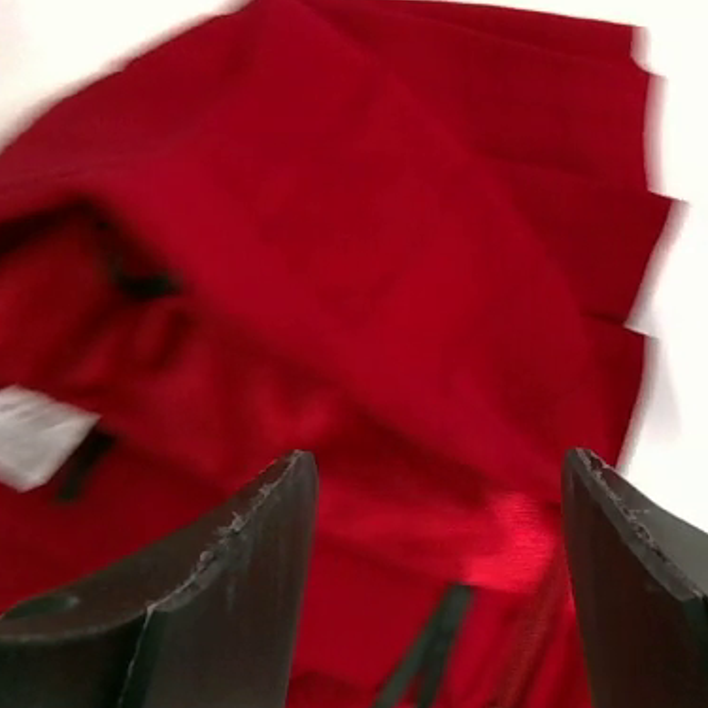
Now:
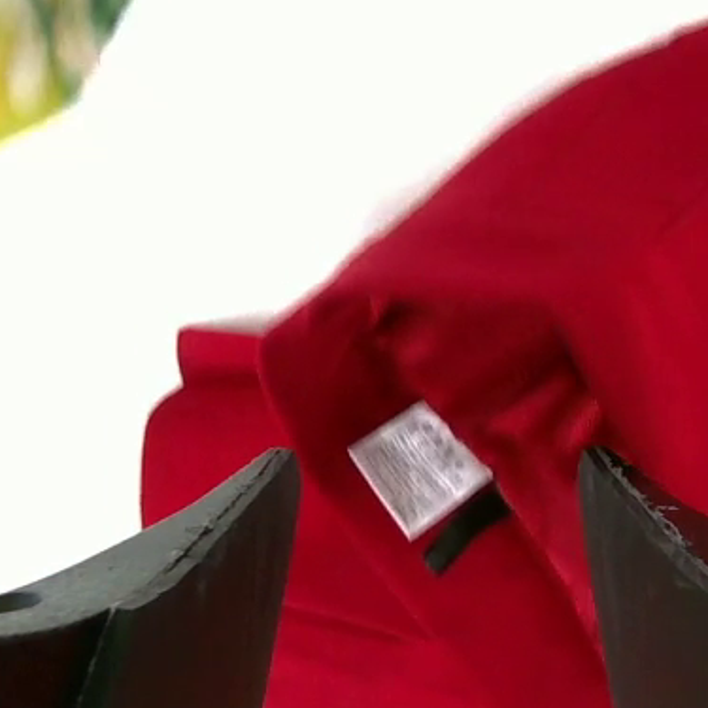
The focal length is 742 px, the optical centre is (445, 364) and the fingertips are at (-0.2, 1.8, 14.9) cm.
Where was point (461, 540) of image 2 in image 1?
[85, 474]
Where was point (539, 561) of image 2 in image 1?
[167, 467]
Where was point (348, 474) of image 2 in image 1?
out of view
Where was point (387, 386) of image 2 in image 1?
out of view
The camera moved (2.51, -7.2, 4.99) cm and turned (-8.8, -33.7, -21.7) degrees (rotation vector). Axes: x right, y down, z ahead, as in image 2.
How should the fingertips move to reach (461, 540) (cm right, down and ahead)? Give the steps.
Same point in image 1: (85, 474)
Lens distortion: small
Corrected for the turn = (85, 474) rotated by (8.8, 33.7, 21.7) degrees = (546, 306)
Parallax in y = 306 − 540 = -234 px
Pixels from centre = 306 − 364 = -58 px
Depth = (focal length × move down − pixels from centre × move ahead) ÷ parallax = (742 × (-7.2) − (-58) × 4.99) ÷ (-234) = (-5342.4 − (-289.42)) ÷ (-234) = -5052.98 ÷ (-234) = 21.6 cm
Right of the camera = (x − centre x) × depth ÷ focal length = (461 − 445) × 21.6 ÷ 742 = 0.5 cm
Down from the camera = (y − centre y) × depth ÷ focal length = (540 − 364) × 21.6 ÷ 742 = 5.1 cm
From the fingertips = (right, down, depth) − fingertips = (0.5, 5.1, 21.6) − (-0.2, 1.8, 14.9) = (0.7, 3.3, 6.7) cm
Is that point where the fingertips would close? no
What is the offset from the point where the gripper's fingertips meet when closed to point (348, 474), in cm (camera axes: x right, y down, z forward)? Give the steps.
Same point in image 1: out of view, so can't triangulate
Depth ≈ 21.8 cm
Right of the camera = (x − centre x) × depth ÷ focal length = (348 − 445) × 21.8 ÷ 742 = -2.8 cm
Down from the camera = (y − centre y) × depth ÷ focal length = (474 − 364) × 21.8 ÷ 742 = 3.2 cm
From the fingertips = (right, down, depth) − fingertips = (-2.8, 3.2, 21.8) − (-0.2, 1.8, 14.9) = (-2.6, 1.4, 6.9) cm
Is that point where the fingertips would close? no
